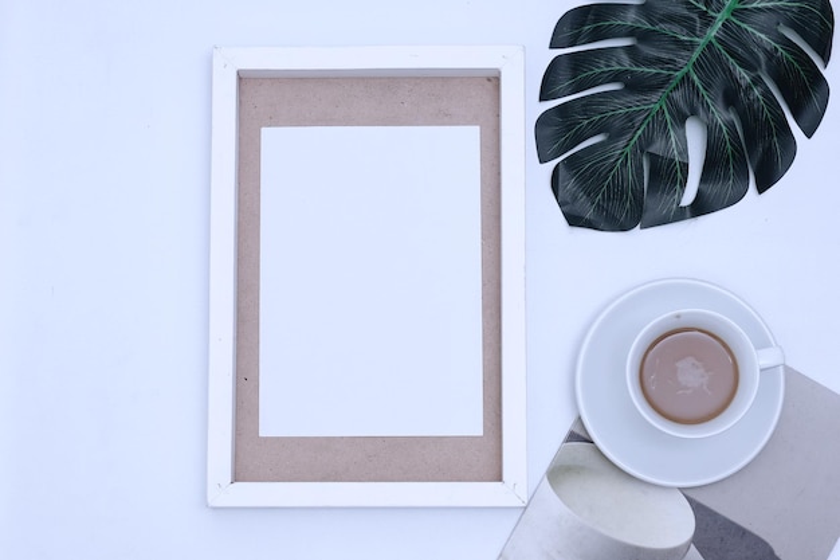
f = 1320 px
Give me the range from the camera to the blank white paper.
A) 55 in
B) 36 in

B

I'm checking: the spot at pixel (86, 259) further than 30 in from the camera?
A) Yes
B) No

A

How far are the white saucer at (627, 419) and the white frame border at (227, 271) from each other?
A) 5 in
B) 11 in

B

The white frame border — depth?
A) 50 in
B) 25 in
C) 35 in

C

How much is the distance from the blank white paper at (369, 282) to the white coffee cup at (695, 372)?
A) 13 in
B) 9 in

B

What's the straight distance from the spot at pixel (114, 468) over to the spot at pixel (466, 351)?
A) 15 in
B) 10 in

B

